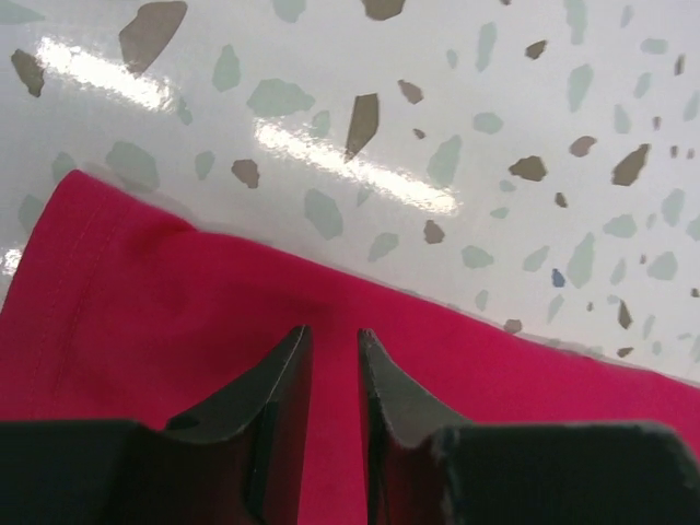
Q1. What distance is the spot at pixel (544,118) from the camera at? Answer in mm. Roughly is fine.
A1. about 181mm

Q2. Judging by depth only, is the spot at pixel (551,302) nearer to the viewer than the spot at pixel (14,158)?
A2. no

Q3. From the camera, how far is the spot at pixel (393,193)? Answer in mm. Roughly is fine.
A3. about 169mm

